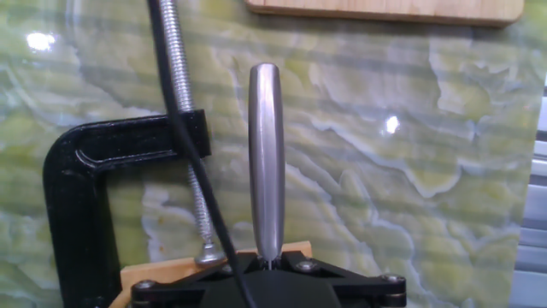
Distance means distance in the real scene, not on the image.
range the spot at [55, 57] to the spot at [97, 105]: 5.0 cm
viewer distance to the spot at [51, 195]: 30.2 cm
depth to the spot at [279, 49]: 32.6 cm
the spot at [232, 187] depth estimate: 32.8 cm
